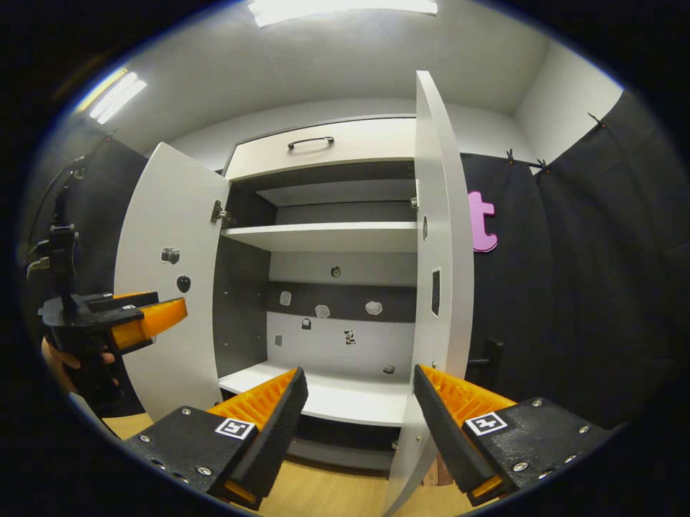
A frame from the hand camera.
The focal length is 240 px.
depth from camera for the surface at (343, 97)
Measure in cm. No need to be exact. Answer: 155cm
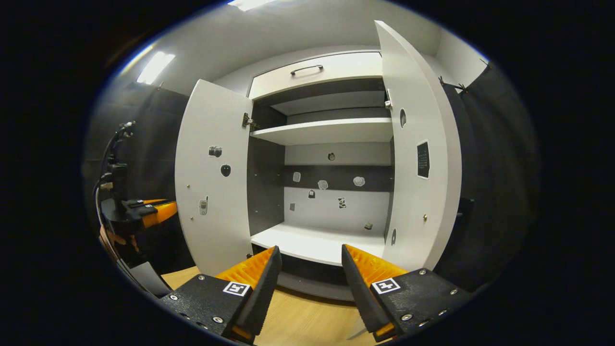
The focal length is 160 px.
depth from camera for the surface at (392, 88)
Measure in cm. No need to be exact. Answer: 25cm
